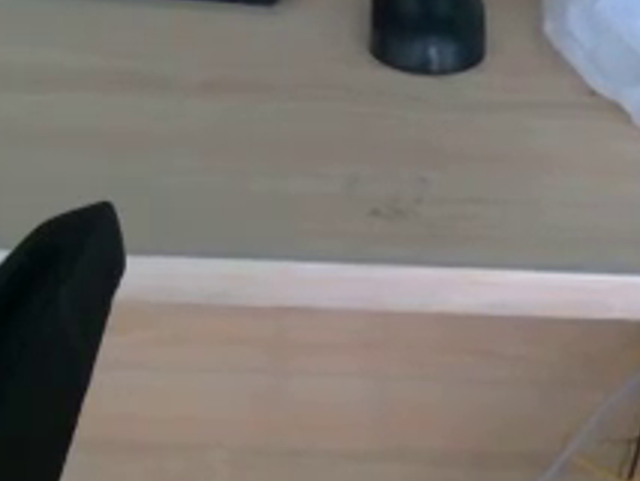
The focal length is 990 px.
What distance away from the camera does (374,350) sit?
941 millimetres

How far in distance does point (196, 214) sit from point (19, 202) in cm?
5.7

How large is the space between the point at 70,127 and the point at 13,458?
0.944ft

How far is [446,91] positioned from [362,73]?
0.120 ft

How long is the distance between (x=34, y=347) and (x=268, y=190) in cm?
23.8

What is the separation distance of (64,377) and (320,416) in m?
0.90

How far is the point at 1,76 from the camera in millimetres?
406

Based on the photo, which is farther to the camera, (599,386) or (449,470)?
(449,470)

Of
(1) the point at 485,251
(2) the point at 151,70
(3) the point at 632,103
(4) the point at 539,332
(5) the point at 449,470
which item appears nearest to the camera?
(1) the point at 485,251

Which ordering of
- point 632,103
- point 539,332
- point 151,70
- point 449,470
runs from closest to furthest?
point 632,103
point 151,70
point 539,332
point 449,470

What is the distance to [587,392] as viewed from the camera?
0.95 metres

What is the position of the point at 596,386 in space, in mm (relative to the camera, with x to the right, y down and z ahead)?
(272, 144, 944)

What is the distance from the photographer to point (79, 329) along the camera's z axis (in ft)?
0.39

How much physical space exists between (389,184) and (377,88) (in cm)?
7.5

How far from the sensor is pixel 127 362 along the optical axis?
972 millimetres

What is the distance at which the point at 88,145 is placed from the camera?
36.3 cm

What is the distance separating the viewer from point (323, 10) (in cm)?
46.5

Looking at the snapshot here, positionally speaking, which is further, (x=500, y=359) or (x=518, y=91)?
(x=500, y=359)

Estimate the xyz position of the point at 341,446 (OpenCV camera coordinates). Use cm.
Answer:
(2.4, 21.5, 102.3)

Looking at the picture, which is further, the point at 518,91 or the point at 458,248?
the point at 518,91

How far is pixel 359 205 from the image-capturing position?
331 mm

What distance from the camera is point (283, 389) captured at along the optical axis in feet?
3.22

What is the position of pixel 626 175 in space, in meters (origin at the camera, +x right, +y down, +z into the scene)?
(0.112, -0.023, 0.350)
